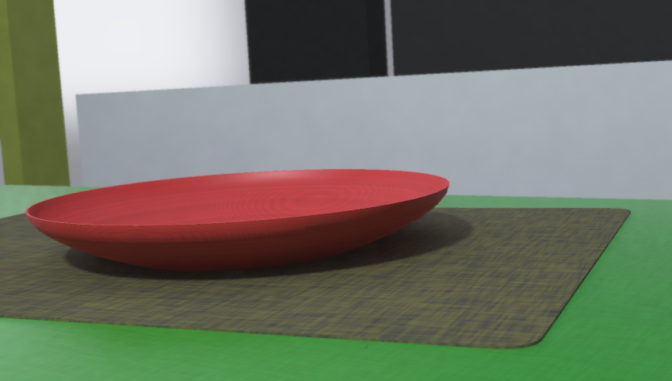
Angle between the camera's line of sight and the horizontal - 7 degrees
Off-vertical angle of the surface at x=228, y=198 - 58 degrees
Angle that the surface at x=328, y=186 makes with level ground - 39 degrees
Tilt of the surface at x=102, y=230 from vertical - 19 degrees
